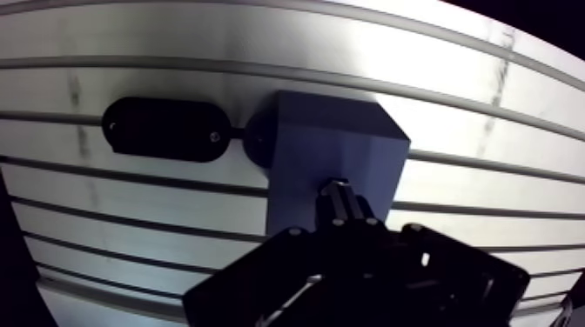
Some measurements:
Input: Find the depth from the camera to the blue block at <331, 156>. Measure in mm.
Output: The depth is 180 millimetres.
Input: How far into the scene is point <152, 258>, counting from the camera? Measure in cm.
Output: It's about 31.2 centimetres away.
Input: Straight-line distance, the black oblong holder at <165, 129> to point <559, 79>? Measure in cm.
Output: 34.7 centimetres or so.
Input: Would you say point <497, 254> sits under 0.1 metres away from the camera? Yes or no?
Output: No.
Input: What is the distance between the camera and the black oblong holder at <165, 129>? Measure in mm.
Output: Approximately 233 millimetres.
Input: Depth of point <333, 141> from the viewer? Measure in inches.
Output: Approximately 6.9 inches.
